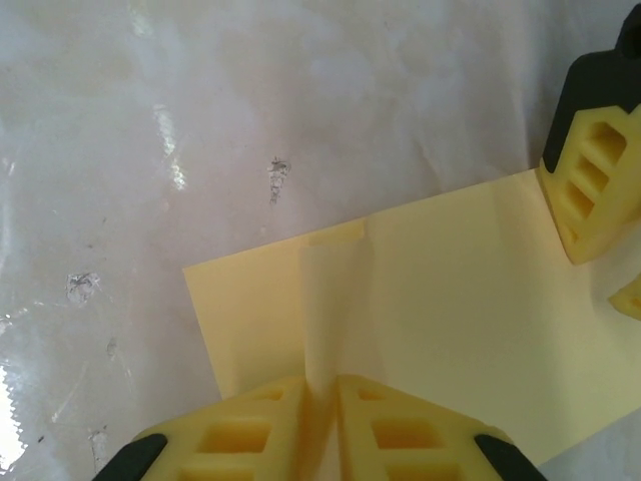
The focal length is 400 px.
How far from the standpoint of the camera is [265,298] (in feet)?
0.344

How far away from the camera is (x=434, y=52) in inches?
4.64

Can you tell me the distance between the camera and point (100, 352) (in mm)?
93

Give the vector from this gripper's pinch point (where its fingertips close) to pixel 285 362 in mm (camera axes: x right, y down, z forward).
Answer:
(-10, -3, 13)

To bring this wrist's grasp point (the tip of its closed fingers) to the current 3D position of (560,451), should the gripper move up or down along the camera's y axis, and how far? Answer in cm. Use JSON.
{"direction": "down", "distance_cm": 3.5}

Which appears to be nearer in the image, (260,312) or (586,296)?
(260,312)

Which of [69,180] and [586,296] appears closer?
[69,180]

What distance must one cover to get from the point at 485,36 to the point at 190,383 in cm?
13.4

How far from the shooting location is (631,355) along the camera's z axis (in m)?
0.141

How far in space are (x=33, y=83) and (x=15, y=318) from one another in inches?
2.05

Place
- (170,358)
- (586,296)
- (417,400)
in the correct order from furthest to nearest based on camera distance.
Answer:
(586,296), (170,358), (417,400)

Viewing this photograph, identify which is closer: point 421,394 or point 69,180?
point 69,180

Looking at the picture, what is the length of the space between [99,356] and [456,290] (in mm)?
98

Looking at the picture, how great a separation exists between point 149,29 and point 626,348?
0.181 m

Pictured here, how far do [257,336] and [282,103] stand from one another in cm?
6.2

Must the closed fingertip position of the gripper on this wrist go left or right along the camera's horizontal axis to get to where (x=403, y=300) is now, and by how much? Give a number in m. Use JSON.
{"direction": "right", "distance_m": 0.023}

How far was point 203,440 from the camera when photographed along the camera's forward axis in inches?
2.52

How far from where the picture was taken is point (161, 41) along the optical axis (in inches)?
3.70

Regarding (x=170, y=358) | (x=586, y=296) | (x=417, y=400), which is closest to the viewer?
(x=417, y=400)

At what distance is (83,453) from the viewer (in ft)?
0.302

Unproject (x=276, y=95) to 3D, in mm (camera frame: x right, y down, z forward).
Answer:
(-12, -39, 103)

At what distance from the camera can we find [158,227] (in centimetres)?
9.5

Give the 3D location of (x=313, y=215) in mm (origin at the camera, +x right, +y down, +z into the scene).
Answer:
(-2, -8, 108)

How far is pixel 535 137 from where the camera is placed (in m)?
0.132

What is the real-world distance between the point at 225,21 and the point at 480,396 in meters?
0.128

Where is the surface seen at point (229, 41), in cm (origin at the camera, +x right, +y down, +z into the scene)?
(-2.3, -5.1, 9.9)

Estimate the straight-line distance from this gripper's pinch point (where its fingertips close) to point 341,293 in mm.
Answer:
28
